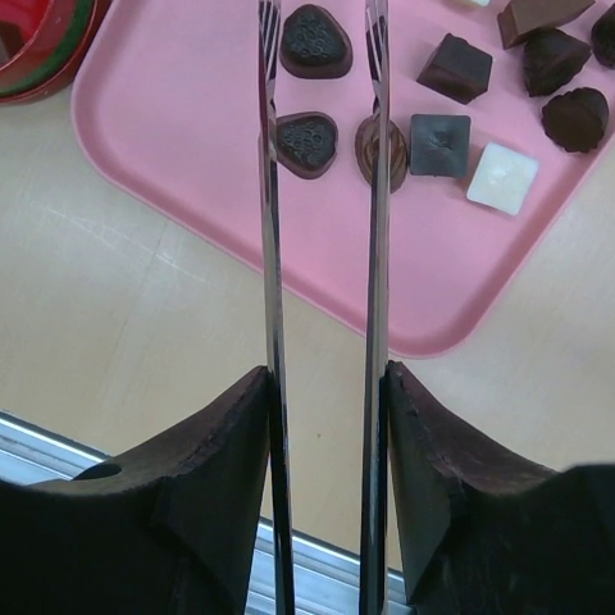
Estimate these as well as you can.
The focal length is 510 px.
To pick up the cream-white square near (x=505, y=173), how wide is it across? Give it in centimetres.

2.6 cm

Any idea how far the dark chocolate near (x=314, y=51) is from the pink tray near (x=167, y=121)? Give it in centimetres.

7.6 cm

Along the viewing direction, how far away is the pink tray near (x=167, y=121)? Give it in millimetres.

235 mm

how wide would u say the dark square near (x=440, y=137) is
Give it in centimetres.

2.7 cm

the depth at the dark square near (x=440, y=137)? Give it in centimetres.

22.5 cm

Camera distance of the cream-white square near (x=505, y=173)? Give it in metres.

0.231 m

